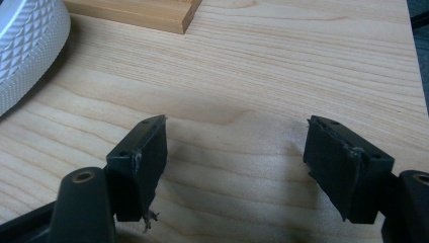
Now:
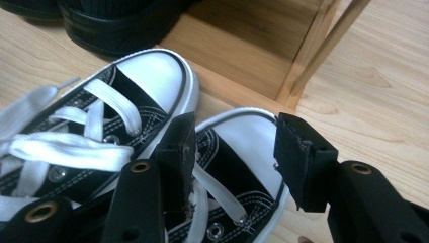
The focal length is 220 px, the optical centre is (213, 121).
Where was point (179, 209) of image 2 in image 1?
on the gripper
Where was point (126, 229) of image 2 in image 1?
on the gripper
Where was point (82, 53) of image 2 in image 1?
out of view
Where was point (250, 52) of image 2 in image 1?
out of view
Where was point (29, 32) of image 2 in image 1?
out of view
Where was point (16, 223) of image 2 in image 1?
on the gripper
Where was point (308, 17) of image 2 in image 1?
out of view
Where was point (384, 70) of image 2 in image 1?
out of view
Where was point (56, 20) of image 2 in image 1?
out of view
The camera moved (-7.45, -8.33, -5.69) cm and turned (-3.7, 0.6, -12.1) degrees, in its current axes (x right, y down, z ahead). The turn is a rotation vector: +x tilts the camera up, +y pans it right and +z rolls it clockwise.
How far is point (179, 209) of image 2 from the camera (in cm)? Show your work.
Match in image 1: it moves with the camera, so can't triangulate
Depth by eye ≈ 7.8 cm
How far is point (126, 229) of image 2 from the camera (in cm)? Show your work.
Match in image 1: it moves with the camera, so can't triangulate
Depth by eye ≈ 4.9 cm
